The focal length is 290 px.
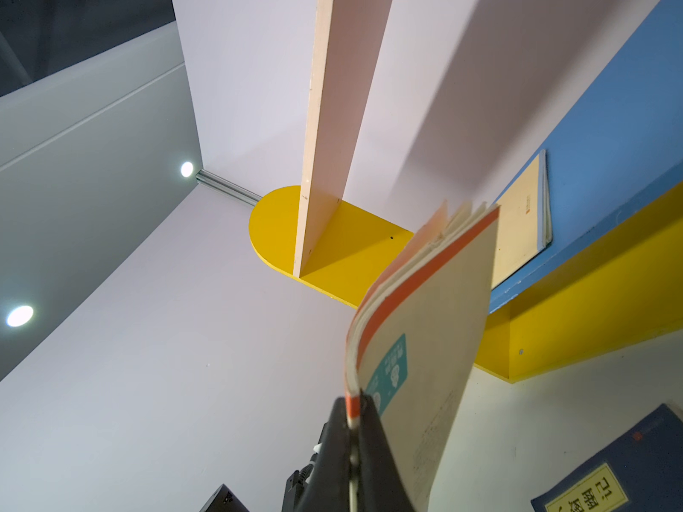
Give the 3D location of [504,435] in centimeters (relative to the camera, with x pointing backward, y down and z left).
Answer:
(-45.1, 26.4, -25.8)

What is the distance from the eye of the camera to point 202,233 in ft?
2.97

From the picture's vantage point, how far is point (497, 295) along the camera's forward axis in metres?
0.34

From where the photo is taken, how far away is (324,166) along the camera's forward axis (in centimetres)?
35.2

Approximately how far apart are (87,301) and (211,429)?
0.45 m

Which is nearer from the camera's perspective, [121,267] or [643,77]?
[643,77]

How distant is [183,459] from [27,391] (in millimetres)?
369

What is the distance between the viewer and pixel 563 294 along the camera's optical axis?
1.397 ft

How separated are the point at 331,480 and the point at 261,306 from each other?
79.2cm

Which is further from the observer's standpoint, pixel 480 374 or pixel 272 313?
pixel 272 313

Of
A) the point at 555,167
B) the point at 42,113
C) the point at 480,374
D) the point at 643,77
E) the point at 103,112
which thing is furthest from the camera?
the point at 103,112

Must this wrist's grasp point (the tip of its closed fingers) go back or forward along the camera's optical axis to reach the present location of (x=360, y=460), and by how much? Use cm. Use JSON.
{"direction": "back", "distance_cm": 2.4}

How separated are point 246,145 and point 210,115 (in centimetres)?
12.3

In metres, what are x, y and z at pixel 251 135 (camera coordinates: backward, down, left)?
(-0.823, -0.323, 0.256)

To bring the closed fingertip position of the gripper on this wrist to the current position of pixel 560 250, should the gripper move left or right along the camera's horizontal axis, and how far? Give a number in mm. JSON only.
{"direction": "right", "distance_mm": 202}

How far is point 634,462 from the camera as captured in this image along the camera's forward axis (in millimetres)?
260

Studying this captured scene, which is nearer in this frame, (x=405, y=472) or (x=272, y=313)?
(x=405, y=472)

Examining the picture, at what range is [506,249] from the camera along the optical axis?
0.34 metres

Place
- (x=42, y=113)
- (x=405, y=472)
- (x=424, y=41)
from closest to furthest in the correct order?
(x=405, y=472), (x=424, y=41), (x=42, y=113)

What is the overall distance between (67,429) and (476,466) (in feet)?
2.67

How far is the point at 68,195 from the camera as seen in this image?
1.65m

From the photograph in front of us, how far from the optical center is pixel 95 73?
60.96 inches

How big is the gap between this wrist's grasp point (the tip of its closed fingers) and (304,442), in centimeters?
68.5

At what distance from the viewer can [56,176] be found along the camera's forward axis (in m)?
1.56

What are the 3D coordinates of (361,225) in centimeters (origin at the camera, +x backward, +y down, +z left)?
(-58.1, -5.9, -4.2)

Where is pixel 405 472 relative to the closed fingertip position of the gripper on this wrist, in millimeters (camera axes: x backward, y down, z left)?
(-22, 34, -23)

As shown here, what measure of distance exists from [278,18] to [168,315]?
70.6 cm
